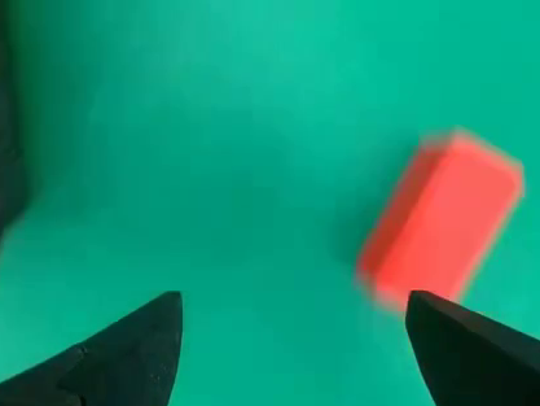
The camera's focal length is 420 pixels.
Can you tell how far the red block at pixel <457, 193> is from the camera? About 14.4 cm
Where do I need to move, side to side and up and down, to be pointing at the red block at pixel <457, 193>? Right 5.9 cm, up 1.9 cm
